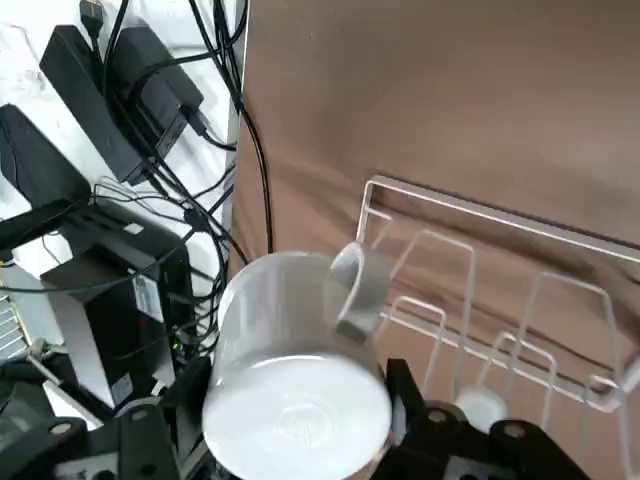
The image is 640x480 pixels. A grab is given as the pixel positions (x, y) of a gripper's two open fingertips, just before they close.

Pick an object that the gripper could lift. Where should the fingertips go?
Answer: [[476, 361], [499, 369]]

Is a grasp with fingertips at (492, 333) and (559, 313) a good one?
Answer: No

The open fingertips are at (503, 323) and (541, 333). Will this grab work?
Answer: Yes

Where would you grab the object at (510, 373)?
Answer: [[492, 314], [548, 354]]

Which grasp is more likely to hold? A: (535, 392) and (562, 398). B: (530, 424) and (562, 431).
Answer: A

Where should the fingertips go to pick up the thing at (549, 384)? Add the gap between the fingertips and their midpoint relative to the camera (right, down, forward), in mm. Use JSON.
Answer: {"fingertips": [[526, 385], [567, 395]], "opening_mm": 31, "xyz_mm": [196, 126, 335]}

